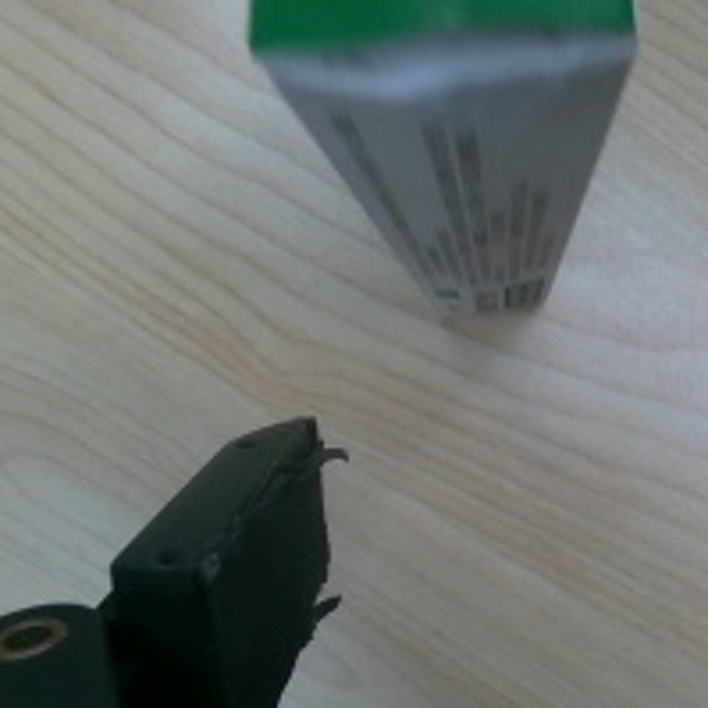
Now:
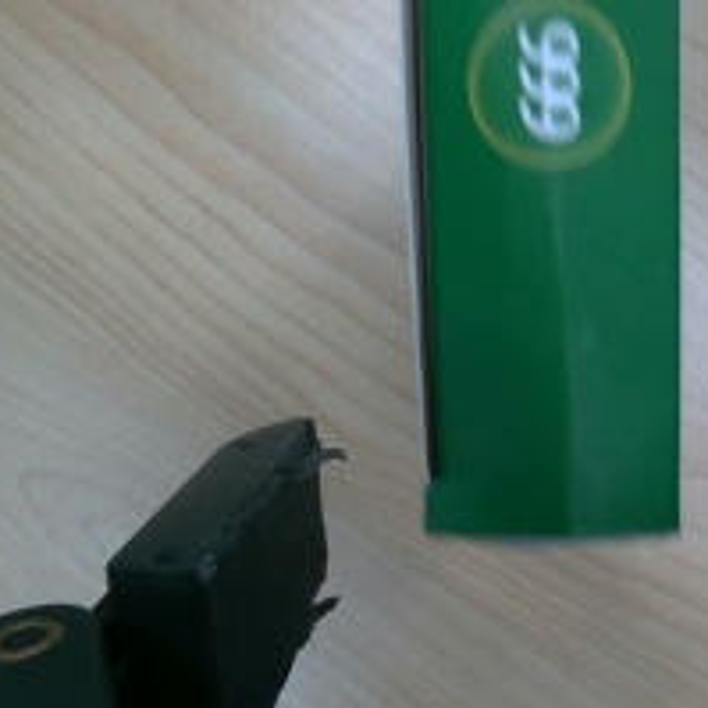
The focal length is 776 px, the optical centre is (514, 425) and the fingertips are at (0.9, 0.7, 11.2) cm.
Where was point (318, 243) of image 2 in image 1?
[241, 120]
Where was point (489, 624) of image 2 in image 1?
[469, 540]
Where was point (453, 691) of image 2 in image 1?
[435, 622]
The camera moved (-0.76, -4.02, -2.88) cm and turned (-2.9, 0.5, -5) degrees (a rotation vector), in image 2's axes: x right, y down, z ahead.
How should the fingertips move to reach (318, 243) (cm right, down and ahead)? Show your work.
In image 1: (241, 120)
Lens distortion: small
Without the rotation = (241, 120) rotated by (2.9, -0.5, 5) degrees = (257, 49)
Shift in y = 49 - 243 = -194 px
Pixels from centre = 49 - 425 = -376 px
Depth = (focal length · move down - pixels from centre · move ahead) / shift = (776 · (-4.02) - (-376) · (-2.88)) / (-194) = (-3119.52 - 1082.88) / (-194) = -4202.4 / (-194) = 21.7 cm
Right of the camera = (x - centre x) · depth / focal length = (318 - 514) · 21.7 / 776 = -5.5 cm
Down from the camera = (y - centre y) · depth / focal length = (243 - 425) · 21.7 / 776 = -5.1 cm
From the fingertips = (right, down, depth) - fingertips = (-5.5, -5.1, 21.7) - (0.9, 0.7, 11.2) = (-6.4, -5.8, 10.5) cm
Between the fingers? no
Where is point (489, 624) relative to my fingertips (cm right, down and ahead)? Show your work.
In image 1: (469, 540)
Lens distortion: small
Without the rotation = (469, 540) rotated by (2.9, -0.5, 5) degrees = (454, 496)
Shift in y = 496 - 624 = -128 px
Pixels from centre = 496 - 425 = 71 px
Depth = (focal length · move down - pixels from centre · move ahead) / shift = (776 · (-4.02) - 71 · (-2.88)) / (-128) = (-3119.52 - (-204.48)) / (-128) = -2915.04 / (-128) = 22.8 cm
Right of the camera = (x - centre x) · depth / focal length = (489 - 514) · 22.8 / 776 = -0.7 cm
Down from the camera = (y - centre y) · depth / focal length = (624 - 425) · 22.8 / 776 = 5.8 cm
From the fingertips = (right, down, depth) - fingertips = (-0.7, 5.8, 22.8) - (0.9, 0.7, 11.2) = (-1.6, 5.1, 11.6) cm
Between the fingers? no
